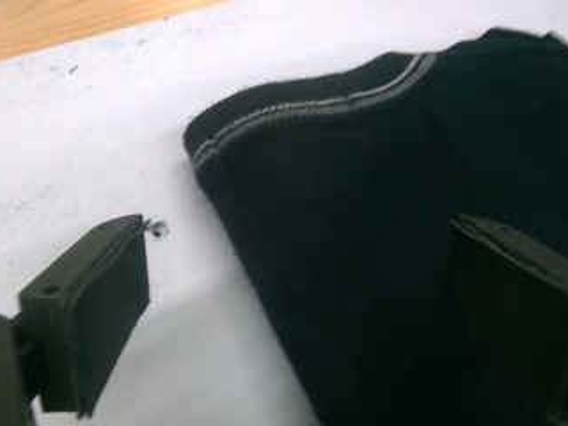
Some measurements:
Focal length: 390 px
knit (x, y) ... <414, 220>
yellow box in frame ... no
point <512, 61> depth from viewpoint ... 0.174 m
